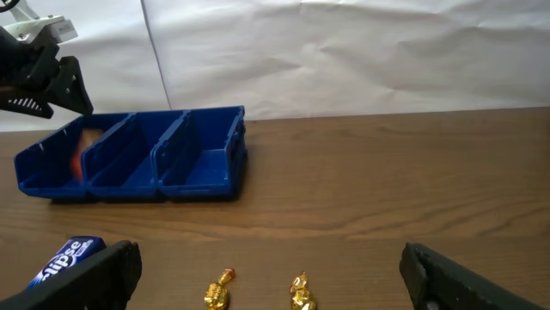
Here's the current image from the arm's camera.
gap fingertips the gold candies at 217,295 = 19 cm
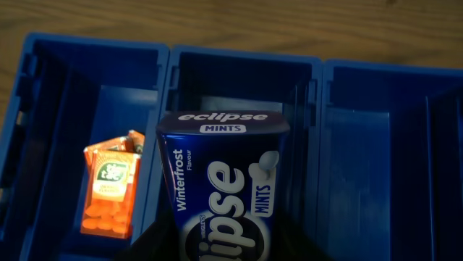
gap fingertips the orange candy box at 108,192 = 11 cm
